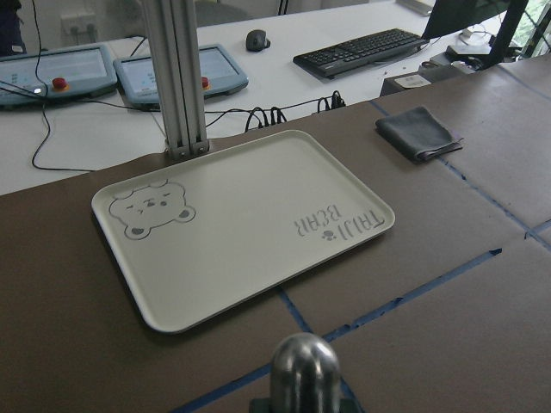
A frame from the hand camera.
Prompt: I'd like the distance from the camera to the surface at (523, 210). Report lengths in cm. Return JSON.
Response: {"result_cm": 62.6}

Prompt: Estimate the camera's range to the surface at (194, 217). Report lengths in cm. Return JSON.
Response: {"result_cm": 56.1}

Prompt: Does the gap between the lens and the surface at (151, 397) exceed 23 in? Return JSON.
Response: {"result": false}

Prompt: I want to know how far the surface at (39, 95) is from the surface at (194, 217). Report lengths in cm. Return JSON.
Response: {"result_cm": 55.6}

